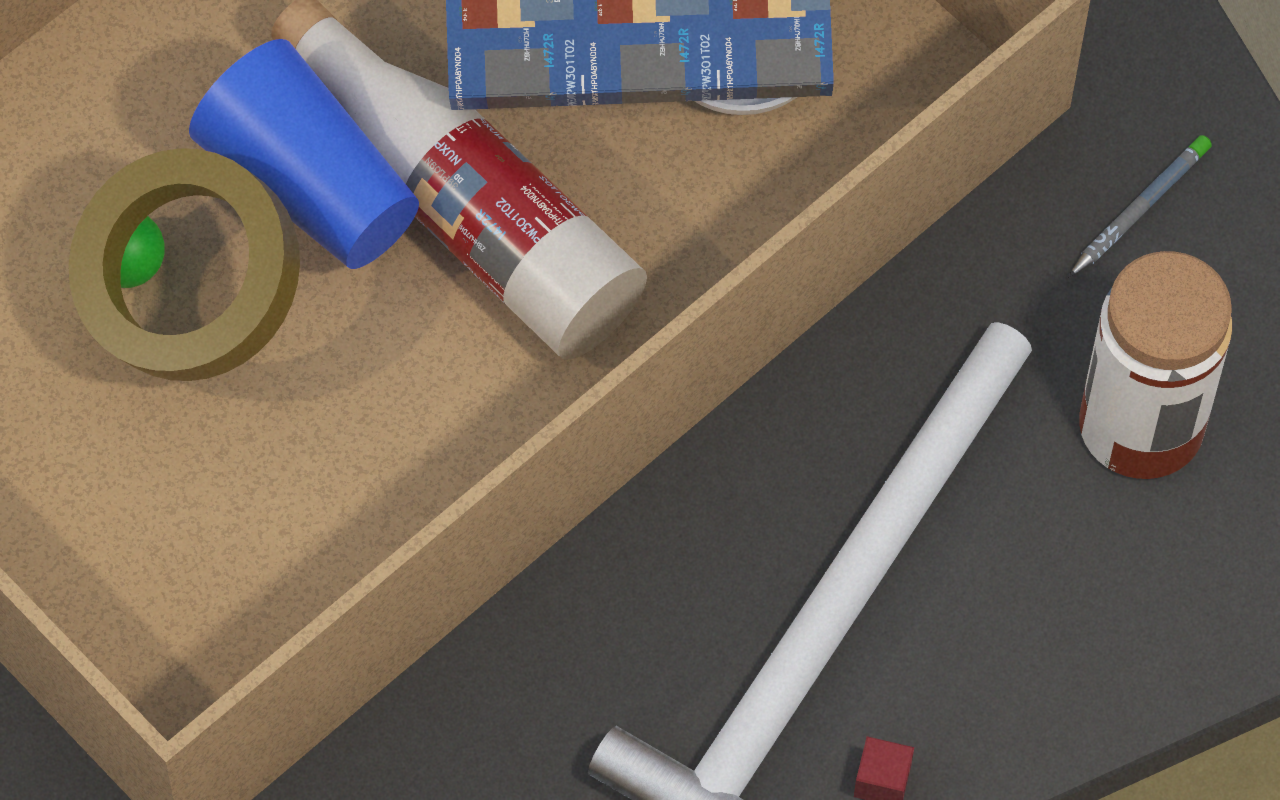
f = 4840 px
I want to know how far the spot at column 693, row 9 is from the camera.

approx. 2.39 m

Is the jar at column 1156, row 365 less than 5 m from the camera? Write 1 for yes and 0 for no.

1

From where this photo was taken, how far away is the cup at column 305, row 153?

approx. 2.38 m

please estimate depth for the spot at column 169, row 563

approx. 2.36 m

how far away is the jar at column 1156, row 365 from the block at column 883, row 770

approx. 0.23 m

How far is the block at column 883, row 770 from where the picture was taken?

approx. 2.30 m

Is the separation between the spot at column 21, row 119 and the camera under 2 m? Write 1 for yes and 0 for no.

0

